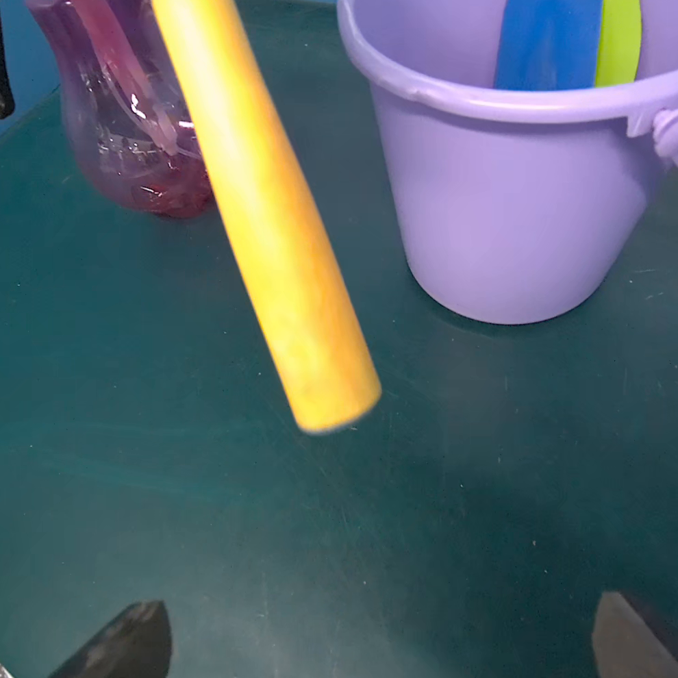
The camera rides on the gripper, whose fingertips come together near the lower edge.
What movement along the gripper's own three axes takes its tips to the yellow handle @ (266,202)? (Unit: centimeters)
Move 2.9 cm left, 7.2 cm up and 6.1 cm forward.
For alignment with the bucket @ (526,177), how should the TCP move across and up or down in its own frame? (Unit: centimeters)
7.2 cm right and 6.8 cm up, then it's aligned.
